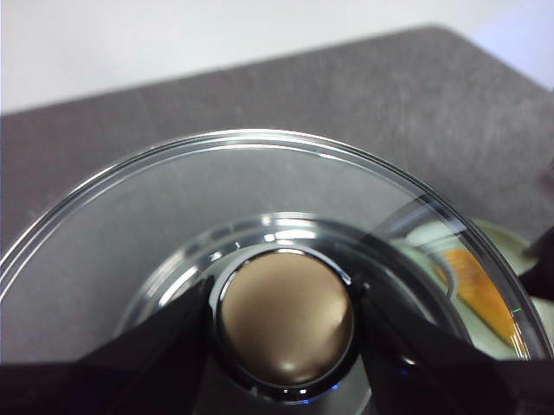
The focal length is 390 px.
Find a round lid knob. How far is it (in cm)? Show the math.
Location: (287, 317)
Opposite edges: (257, 257), (318, 378)
Size in the image = √((318 − 257)² + (378 − 257)²) = 136 px
Physical size ≈ 3.6 cm
Distance = focal length × physical size / size in the image = 390 × 3.6 / 136 = 10.3 cm
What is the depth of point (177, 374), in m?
0.10
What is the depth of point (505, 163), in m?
0.62
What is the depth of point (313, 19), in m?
0.73
